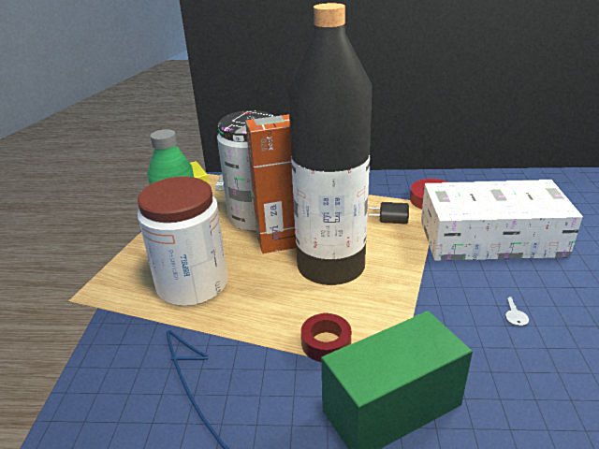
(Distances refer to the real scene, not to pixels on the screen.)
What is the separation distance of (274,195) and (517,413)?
14.04 inches

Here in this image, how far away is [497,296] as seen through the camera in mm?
597

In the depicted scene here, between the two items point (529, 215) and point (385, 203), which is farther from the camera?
point (385, 203)

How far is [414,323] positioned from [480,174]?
1.526ft

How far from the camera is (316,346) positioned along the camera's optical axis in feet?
1.697

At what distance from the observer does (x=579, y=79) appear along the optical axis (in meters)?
1.029

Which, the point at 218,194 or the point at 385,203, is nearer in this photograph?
the point at 385,203

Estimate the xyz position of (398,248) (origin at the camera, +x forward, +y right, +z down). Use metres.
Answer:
(0.684, 0.132, 0.032)

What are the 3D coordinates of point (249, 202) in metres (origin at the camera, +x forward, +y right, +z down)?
(0.699, -0.068, -0.030)

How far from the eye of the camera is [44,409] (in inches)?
19.28

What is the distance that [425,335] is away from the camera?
0.452m

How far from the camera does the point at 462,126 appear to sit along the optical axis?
3.592ft

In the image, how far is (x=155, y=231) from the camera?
0.544 metres

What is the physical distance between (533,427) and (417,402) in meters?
0.112

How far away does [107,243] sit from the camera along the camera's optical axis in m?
2.391

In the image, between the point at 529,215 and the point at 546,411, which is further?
the point at 529,215

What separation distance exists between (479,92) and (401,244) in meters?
0.524
